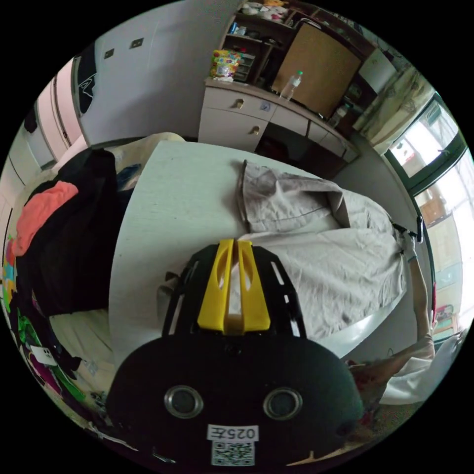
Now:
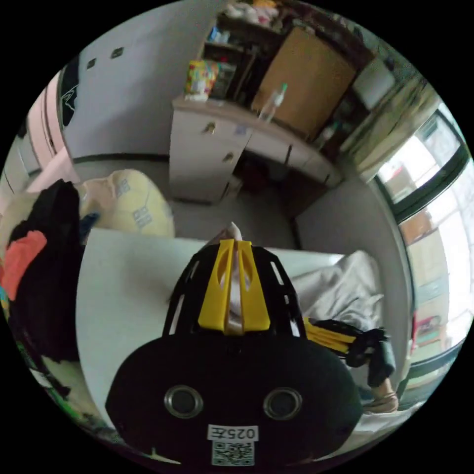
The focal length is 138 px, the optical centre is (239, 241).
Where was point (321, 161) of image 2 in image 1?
[337, 137]
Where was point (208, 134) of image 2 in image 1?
[236, 109]
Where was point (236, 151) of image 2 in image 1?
[261, 124]
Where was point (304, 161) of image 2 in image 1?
[323, 136]
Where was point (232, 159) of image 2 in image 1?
[258, 132]
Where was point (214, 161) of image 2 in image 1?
[240, 135]
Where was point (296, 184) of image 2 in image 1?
[314, 162]
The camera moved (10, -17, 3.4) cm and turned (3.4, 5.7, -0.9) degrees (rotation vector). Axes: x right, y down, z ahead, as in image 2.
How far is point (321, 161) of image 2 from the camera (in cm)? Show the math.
In image 1: (337, 137)
Lens distortion: too large to triangulate
Depth ≈ 78.8 cm
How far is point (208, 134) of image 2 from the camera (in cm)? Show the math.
In image 1: (236, 109)
Lens distortion: too large to triangulate
Depth ≈ 60.4 cm
